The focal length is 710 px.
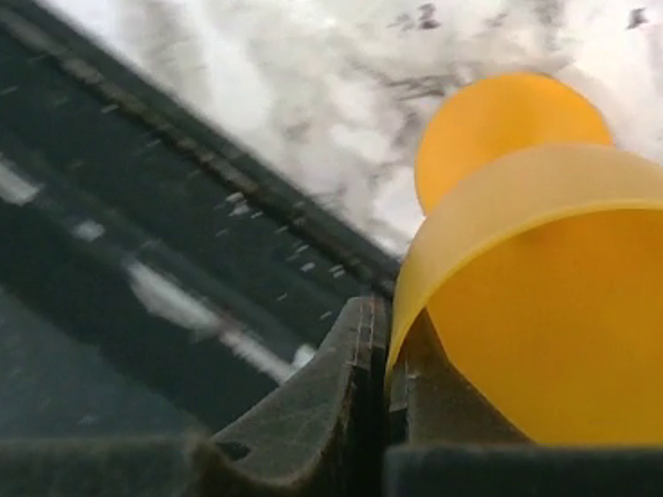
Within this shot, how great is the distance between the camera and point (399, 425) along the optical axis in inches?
3.32

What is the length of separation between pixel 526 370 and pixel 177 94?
21.1 cm

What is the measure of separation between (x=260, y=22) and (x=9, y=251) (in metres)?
0.18

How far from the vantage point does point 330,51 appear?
0.945ft

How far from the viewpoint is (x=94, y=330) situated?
1.249ft

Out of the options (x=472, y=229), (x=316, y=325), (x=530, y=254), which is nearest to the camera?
(x=472, y=229)

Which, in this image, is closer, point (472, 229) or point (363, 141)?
point (472, 229)

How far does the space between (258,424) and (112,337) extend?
1.020ft

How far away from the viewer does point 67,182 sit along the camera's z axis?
352 millimetres

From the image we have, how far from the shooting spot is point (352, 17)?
28.0 cm

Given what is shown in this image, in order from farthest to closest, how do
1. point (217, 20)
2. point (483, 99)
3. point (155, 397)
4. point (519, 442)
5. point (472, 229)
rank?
point (155, 397) → point (217, 20) → point (483, 99) → point (472, 229) → point (519, 442)

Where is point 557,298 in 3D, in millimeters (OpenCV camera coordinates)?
(58, 13, 175)

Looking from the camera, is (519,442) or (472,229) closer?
(519,442)

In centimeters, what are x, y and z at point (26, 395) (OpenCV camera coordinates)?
(-16.8, 8.1, 41.5)

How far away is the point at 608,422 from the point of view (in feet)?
0.51

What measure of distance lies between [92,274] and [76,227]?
25 mm

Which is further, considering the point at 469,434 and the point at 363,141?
the point at 363,141

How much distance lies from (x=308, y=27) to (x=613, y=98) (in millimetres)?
125

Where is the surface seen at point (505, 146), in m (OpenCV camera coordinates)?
(0.064, -0.038, 0.256)

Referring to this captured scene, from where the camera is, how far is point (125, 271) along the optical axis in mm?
360

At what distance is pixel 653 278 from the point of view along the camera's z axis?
159 mm

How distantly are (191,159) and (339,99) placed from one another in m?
0.08

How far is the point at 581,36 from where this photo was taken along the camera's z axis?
0.26m
